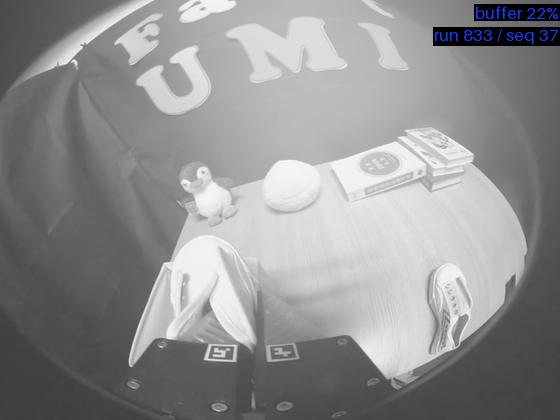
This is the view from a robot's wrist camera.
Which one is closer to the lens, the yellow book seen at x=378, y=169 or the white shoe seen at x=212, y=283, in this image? The white shoe
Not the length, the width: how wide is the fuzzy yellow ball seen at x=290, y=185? 0.16 m
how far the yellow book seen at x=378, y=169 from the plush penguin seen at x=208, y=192 0.50 m
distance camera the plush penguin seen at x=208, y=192 0.58 m
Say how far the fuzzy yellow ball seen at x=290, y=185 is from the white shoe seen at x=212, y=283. 0.40 m
